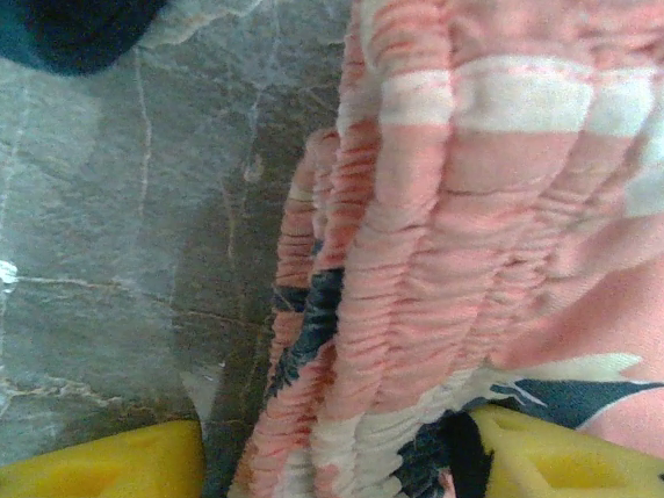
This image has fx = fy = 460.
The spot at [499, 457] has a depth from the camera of 6.8 centimeters.
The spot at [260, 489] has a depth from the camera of 7.5 centimeters.
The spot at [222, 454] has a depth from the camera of 9.4 centimeters.
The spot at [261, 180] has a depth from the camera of 7.7 centimeters.
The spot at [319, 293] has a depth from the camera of 6.2 centimeters.
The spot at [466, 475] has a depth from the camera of 8.1 centimeters.
